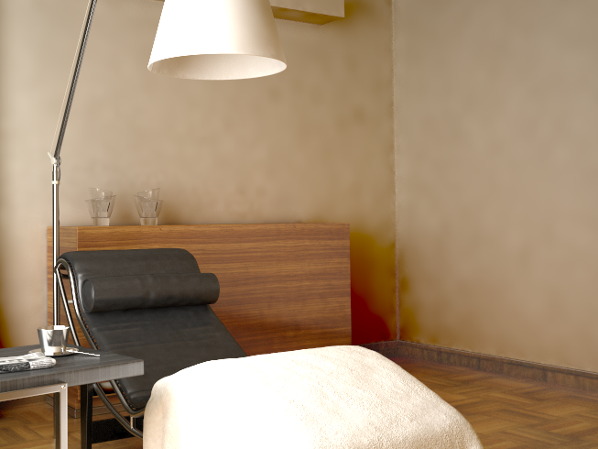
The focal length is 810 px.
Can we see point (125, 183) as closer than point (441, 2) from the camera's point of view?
Yes

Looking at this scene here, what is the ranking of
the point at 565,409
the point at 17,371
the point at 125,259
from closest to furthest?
the point at 17,371, the point at 125,259, the point at 565,409

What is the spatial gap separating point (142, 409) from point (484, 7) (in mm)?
3405

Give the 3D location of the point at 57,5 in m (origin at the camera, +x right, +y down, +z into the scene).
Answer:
(-1.27, -1.15, 4.14)

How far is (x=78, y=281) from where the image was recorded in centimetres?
312

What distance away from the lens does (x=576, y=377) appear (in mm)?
4502

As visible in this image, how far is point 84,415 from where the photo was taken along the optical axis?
2.98m

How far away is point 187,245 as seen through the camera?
410cm

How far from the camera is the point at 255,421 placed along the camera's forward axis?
2.08 metres

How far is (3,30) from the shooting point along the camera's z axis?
396 cm

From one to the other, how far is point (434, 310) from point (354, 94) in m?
1.49

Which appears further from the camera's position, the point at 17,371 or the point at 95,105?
the point at 95,105

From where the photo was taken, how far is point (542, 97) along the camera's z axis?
4.64m

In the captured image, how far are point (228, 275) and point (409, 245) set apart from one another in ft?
5.44

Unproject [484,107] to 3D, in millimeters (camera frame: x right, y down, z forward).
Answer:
(1115, -706, 4956)

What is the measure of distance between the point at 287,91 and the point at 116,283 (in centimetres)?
232

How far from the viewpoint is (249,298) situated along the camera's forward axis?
4329 mm

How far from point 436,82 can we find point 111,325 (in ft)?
9.91

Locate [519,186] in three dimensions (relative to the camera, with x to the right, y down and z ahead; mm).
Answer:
(1265, -222, 4771)

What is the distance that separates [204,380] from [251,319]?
2064 mm

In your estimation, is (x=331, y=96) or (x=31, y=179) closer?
(x=31, y=179)

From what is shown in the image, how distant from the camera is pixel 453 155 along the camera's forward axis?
16.9 feet

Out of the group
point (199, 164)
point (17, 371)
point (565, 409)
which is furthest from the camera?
point (199, 164)
